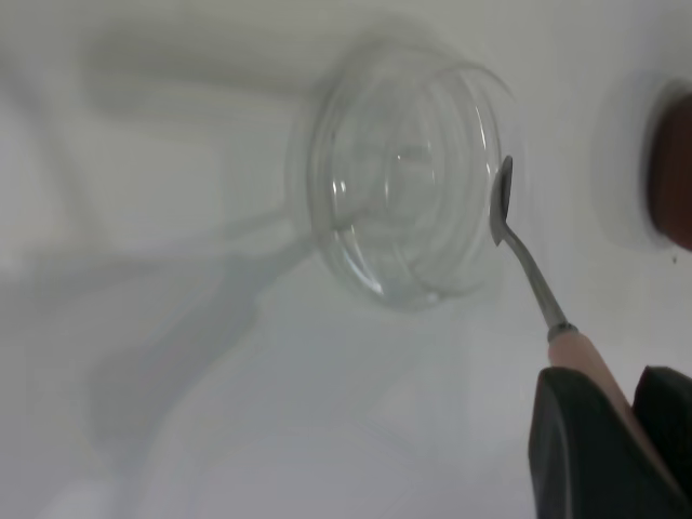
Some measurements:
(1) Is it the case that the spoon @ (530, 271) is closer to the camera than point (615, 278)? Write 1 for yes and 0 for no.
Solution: 1
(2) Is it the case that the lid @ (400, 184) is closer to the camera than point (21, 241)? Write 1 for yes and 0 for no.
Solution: 0
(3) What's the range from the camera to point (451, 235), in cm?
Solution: 26.2 centimeters
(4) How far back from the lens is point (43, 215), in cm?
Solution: 16.1 centimeters
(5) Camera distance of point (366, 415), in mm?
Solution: 246 millimeters
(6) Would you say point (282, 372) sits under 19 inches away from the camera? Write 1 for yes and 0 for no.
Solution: 1
